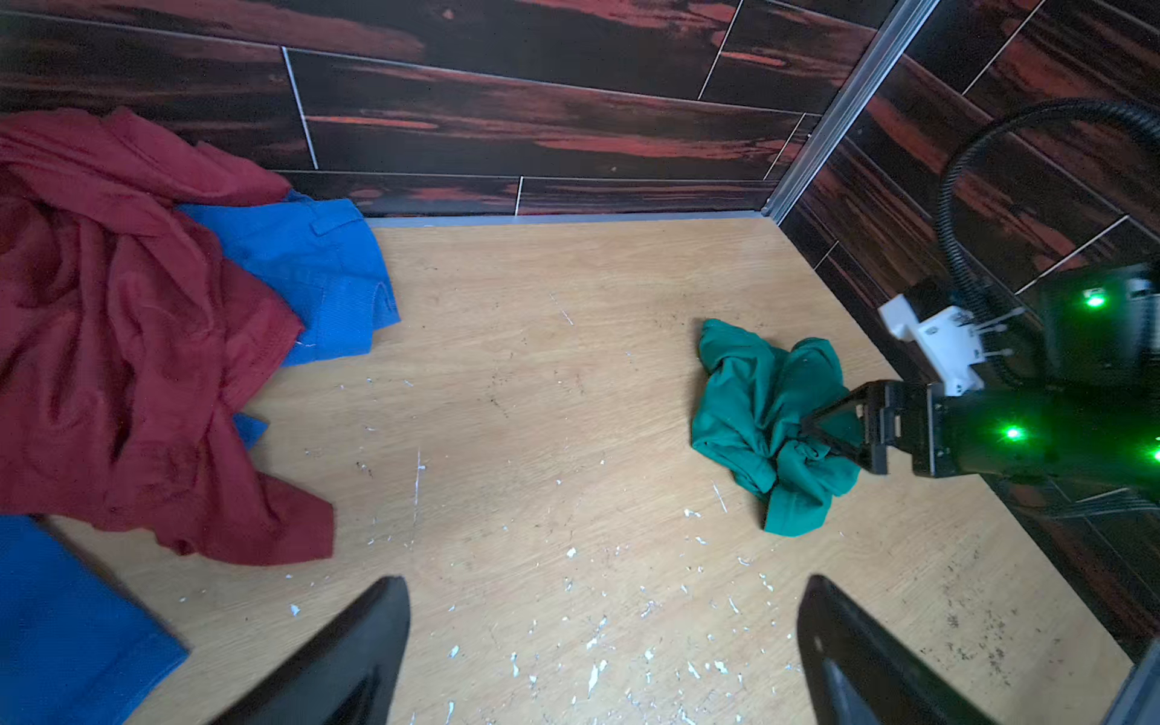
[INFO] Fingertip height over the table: 24.3 cm
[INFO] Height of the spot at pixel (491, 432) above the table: 0.0 cm
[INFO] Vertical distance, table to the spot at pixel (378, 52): 16.4 cm
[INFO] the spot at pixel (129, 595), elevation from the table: 0.0 cm
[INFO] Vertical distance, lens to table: 34.4 cm
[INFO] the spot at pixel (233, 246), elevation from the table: 4.0 cm
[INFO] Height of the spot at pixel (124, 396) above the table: 6.0 cm
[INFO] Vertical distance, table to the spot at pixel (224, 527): 1.5 cm
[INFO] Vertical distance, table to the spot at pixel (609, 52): 19.8 cm
